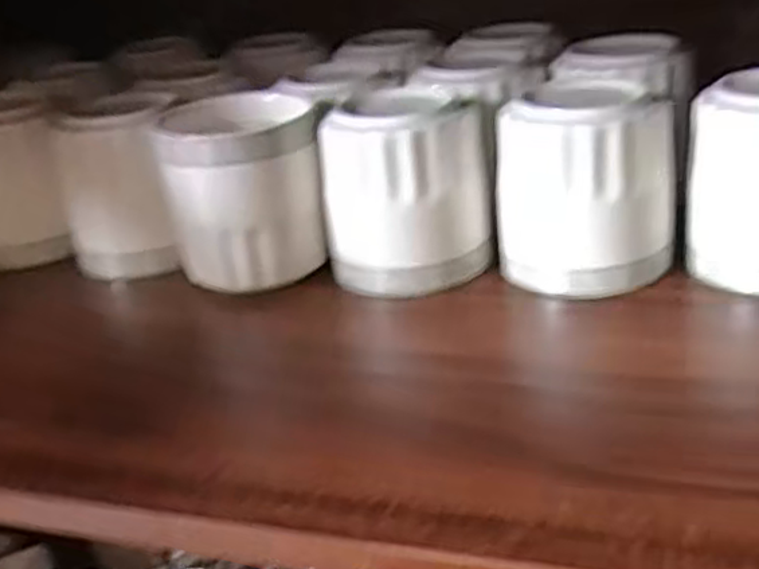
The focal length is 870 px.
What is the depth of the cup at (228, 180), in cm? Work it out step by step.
Edges: (239, 92), (239, 294)
True size: about 8.2 cm
Size in pixels = 294 - 92 = 202 px
Depth = focal length * true size / size in pixels = 870 * 8.2 / 202 = 35.3 cm
